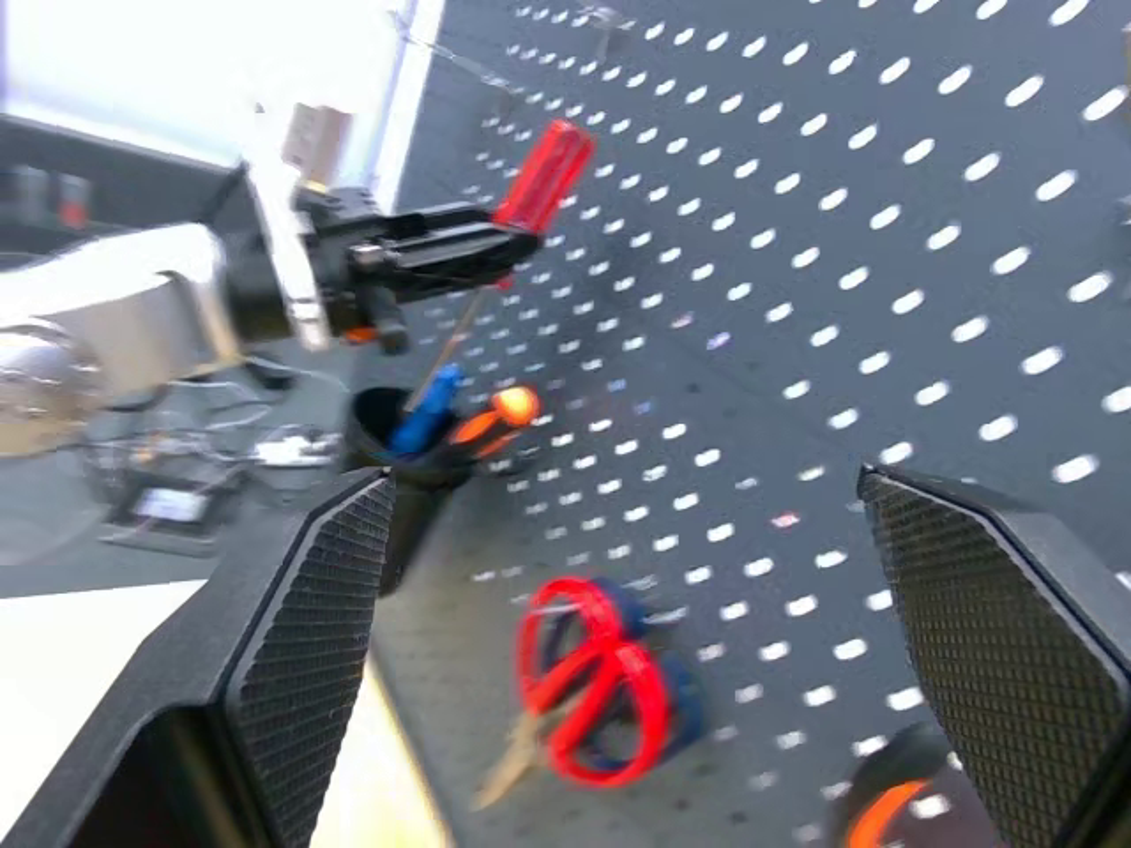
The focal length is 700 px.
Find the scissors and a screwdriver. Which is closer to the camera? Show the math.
Scissors: at (610, 679), depth ~ 28.7 cm
Screwdriver: at (513, 407), depth ~ 36.7 cm
Depths: 28.7 < 36.7
Closer to the camera: scissors
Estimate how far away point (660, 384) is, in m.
0.313
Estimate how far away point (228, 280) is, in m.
0.280
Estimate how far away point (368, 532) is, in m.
0.095
